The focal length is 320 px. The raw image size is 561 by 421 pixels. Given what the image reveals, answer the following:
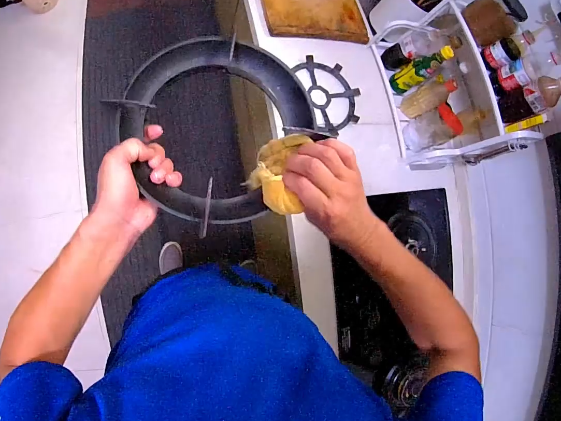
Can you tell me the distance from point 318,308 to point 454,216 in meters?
0.551

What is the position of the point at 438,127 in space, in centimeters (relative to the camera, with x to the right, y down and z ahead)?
(42.5, -22.2, 75.2)

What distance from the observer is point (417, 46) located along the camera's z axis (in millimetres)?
745

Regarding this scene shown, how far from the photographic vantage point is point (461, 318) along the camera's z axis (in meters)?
0.354

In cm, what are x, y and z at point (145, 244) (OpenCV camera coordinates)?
(-60.0, 14.6, 132.5)

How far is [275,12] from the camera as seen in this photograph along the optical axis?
0.777m

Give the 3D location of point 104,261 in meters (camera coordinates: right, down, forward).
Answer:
(-0.185, 0.053, 0.297)

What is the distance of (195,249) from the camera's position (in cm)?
136.9

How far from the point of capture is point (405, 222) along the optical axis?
2.856 ft

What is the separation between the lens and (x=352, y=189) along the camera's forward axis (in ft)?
1.187

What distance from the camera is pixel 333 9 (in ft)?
2.673

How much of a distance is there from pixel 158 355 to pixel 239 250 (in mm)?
1025

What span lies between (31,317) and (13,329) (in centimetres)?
4.0

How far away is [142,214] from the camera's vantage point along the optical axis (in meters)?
0.323

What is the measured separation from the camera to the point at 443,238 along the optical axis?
904mm
